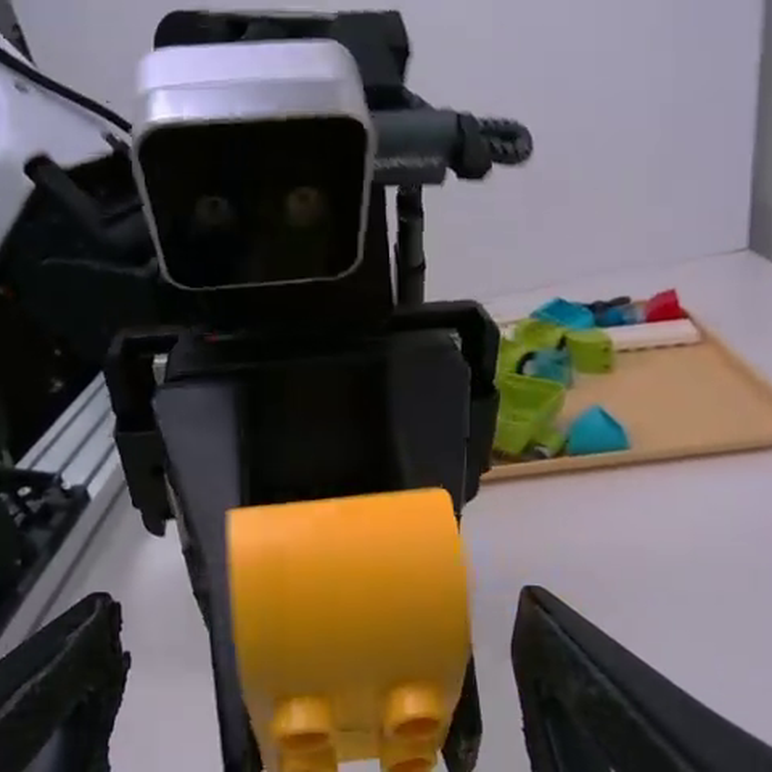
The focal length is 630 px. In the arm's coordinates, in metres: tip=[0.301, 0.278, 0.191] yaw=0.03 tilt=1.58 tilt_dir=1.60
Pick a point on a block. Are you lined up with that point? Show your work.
Block: pixel (348, 603)
Going straight down, the gripper lands at: (318, 624)
Gap right in the image ≈ 0.007 m
Gap up in the image ≈ -0.007 m (as if seen from straight overhead; perspective puts the point's pixel above the landing spot)
Image right, in the arm's axes = (cos(yaw), sin(yaw)) = (cos(0.03), sin(0.03)) = (1.000, 0.030)
Image up, in the arm's axes = (-sin(yaw), cos(yaw)) = (-0.030, 1.000)
Move = gap right · image right + gap up · image up = 0.007 · (1.000, 0.030) + (-0.007) · (-0.030, 1.000) = (0.007, -0.007) m
Goal = tip + move = (0.301, 0.278) + (0.007, -0.007) = (0.308, 0.271) m
Length of the move = √(0.007² + (-0.007)²) = 0.010 m
Lined up (within 0.02 m)? 0.010 < 0.02, so yes
